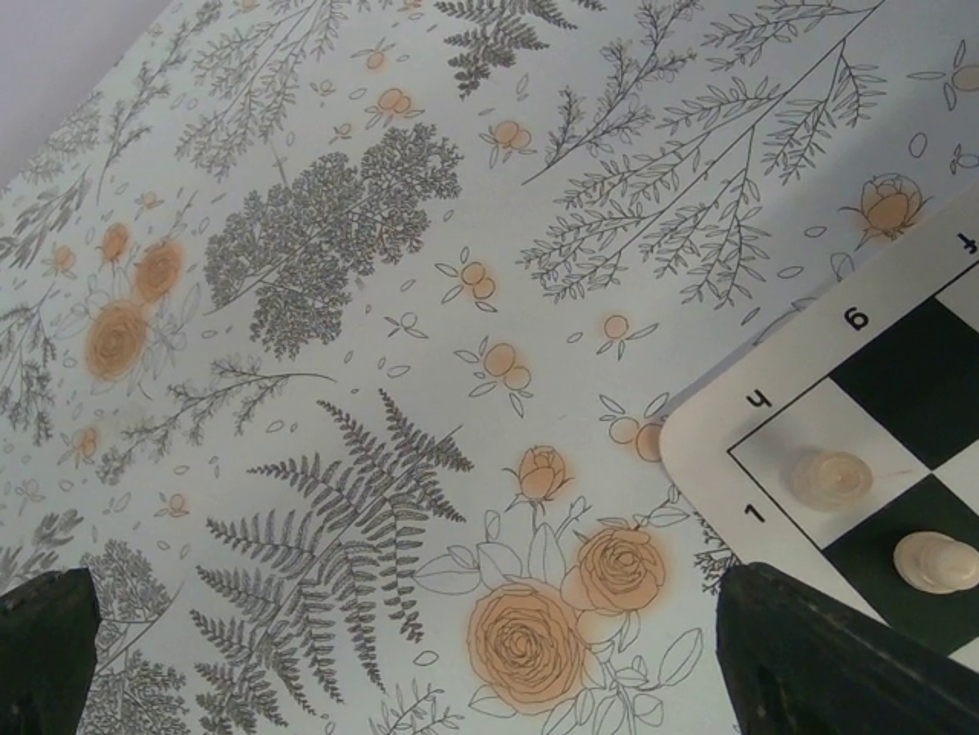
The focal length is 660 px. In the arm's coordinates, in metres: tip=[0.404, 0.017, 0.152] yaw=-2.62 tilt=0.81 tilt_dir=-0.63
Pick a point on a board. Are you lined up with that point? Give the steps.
Board: at (891, 378)
Spot straight below the gripper: (573, 577)
Error right in the image ≈ 0.099 m
Error up in the image ≈ 0.056 m
Image right, in the arm's axes = (cos(yaw), sin(yaw)) = (cos(-2.62), sin(-2.62)) = (-0.867, -0.498)
Image up, in the arm's axes = (-sin(yaw), cos(yaw)) = (0.498, -0.867)
Move = error right · image right + error up · image up = 0.099 · (-0.867, -0.498) + 0.056 · (0.498, -0.867) = (-0.058, -0.098) m
Goal = tip + move = (0.404, 0.017) + (-0.058, -0.098) = (0.346, -0.081) m
Length of the move = √((-0.058)² + (-0.098)²) = 0.114 m
Lined up (within 0.02 m)? 0.114 ≥ 0.02, so no
